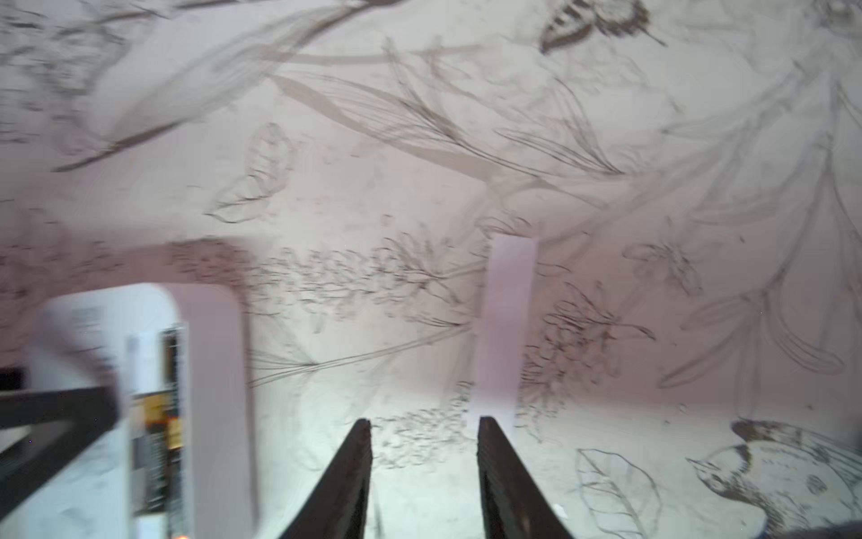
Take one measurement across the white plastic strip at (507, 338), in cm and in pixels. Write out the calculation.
Actual size ≈ 2.5 cm
Edges: (476, 334), (525, 341)
Apparent size = √((525 - 476)² + (341 - 334)²) = 49 px
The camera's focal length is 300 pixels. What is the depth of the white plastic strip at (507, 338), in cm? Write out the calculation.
Depth = focal length × actual size / apparent size = 300 × 2.5 / 49 = 15.3 cm
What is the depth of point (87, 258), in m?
0.193
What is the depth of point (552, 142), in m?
0.168
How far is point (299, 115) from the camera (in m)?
0.187
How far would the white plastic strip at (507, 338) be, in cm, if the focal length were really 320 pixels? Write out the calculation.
Depth = focal length × actual size / apparent size = 320 × 2.5 / 49 = 16.3 cm
